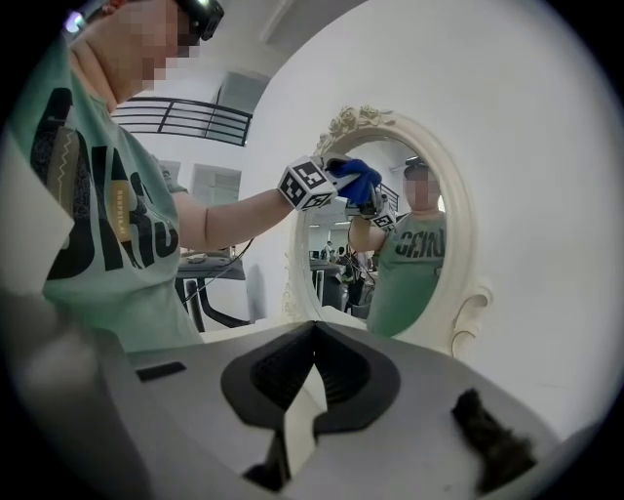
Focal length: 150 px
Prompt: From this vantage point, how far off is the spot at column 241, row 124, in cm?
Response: 211.9 centimetres.

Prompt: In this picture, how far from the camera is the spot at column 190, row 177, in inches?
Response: It's about 65.0 inches away.

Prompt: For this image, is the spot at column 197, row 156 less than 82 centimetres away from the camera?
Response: No.

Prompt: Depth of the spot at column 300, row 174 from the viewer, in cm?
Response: The spot at column 300, row 174 sits about 23.5 centimetres away.

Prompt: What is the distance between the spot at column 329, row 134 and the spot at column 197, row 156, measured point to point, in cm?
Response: Best guess: 252.0 centimetres.

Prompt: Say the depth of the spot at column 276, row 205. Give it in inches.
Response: 12.6 inches.

